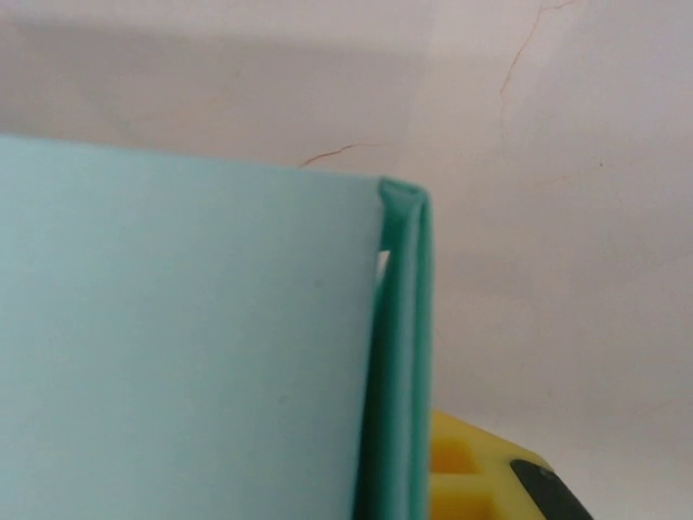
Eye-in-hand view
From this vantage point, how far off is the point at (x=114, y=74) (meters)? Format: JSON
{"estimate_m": 0.180}

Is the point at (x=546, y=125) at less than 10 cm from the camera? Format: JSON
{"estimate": false}

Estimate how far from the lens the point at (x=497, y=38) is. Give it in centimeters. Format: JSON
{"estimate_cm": 18.7}

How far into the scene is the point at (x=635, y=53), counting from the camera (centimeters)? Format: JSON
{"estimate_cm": 18.5}

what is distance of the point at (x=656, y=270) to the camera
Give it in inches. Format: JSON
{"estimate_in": 6.3}

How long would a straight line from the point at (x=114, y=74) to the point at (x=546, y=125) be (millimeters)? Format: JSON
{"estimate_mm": 184}

